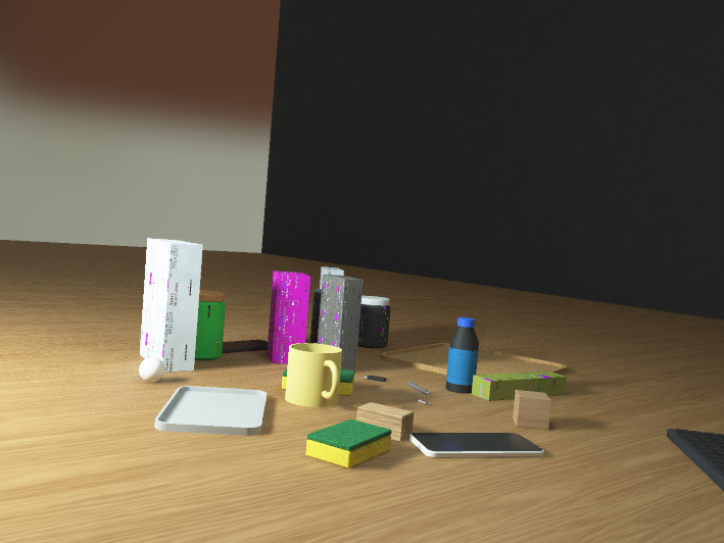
Report the depth value at the box at (171, 303). A rough figure will do.
Answer:
roughly 114 centimeters
Estimate depth: the mug at (314, 375). A rough figure will do.
Answer:
roughly 100 centimeters
Please report the distance between the lens and the tray at (213, 411). A rough figure will do.
Answer:
roughly 92 centimeters
Find the distance between the phone at (475, 445) and the camera. A rough figure will do.
Answer:
roughly 85 centimeters
Does the spot at pixel (263, 305) appear closer to the camera than the spot at pixel (337, 306) in this picture? Reply YES or NO.
Answer:
NO
